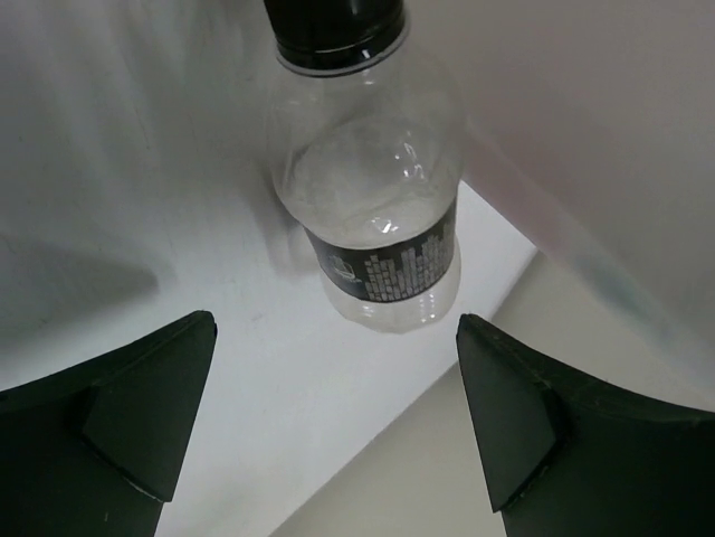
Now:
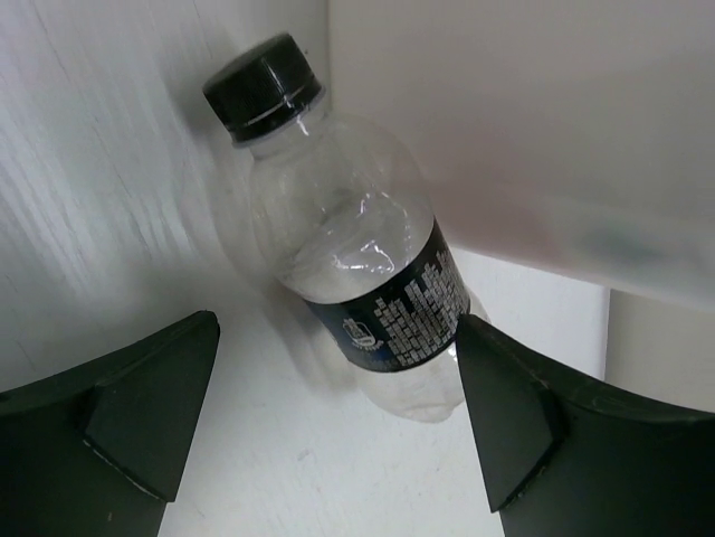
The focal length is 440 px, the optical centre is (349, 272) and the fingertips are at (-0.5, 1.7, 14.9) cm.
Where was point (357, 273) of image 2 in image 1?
[362, 230]
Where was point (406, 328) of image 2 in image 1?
[387, 279]
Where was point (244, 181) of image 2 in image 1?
[270, 71]
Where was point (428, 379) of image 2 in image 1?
[387, 312]
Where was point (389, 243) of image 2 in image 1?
[405, 217]
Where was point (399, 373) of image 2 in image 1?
[364, 301]
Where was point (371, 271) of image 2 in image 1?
[377, 233]
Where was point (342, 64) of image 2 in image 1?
out of view
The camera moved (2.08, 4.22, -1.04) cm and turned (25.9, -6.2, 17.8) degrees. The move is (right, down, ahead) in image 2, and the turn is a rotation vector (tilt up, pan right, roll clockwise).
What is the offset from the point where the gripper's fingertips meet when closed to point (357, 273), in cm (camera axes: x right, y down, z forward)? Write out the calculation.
Match in image 1: (362, 230)
Lens distortion: small
Without the rotation = (362, 230) rotated by (-25.9, 6.2, -17.8) degrees = (430, 423)
Disparity in y = 423 - 273 = 150 px
Pixels from centre = 423 - 272 = 151 px
Depth = (focal length · move down - pixels from centre · move ahead) / disparity = (440 · 4.22 - 151 · (-1.04)) / 150 = (1856.8 - (-157.04)) / 150 = 2013.84 / 150 = 13.4 cm
Right of the camera = (x - centre x) · depth / focal length = (357 - 349) · 13.4 / 440 = 0.2 cm
Down from the camera = (y - centre y) · depth / focal length = (273 - 272) · 13.4 / 440 = 0.0 cm
Offset = (right, down, depth) - fingertips = (0.2, 0.0, 13.4) - (-0.5, 1.7, 14.9) = (0.7, -1.7, -1.5) cm
Is that point where the fingertips would close? no
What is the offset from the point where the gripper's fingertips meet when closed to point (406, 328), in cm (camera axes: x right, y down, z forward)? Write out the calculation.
Match in image 1: (387, 279)
Lens distortion: small
Without the rotation = (387, 279) rotated by (-25.9, 6.2, -17.8) degrees = (477, 470)
Disparity in y = 470 - 328 = 142 px
Pixels from centre = 470 - 272 = 198 px
Depth = (focal length · move down - pixels from centre · move ahead) / disparity = (440 · 4.22 - 198 · (-1.04)) / 142 = (1856.8 - (-205.92)) / 142 = 2062.72 / 142 = 14.5 cm
Right of the camera = (x - centre x) · depth / focal length = (406 - 349) · 14.5 / 440 = 1.9 cm
Down from the camera = (y - centre y) · depth / focal length = (328 - 272) · 14.5 / 440 = 1.8 cm
Offset = (right, down, depth) - fingertips = (1.9, 1.8, 14.5) - (-0.5, 1.7, 14.9) = (2.4, 0.1, -0.4) cm
Is that point where the fingertips would close? maybe
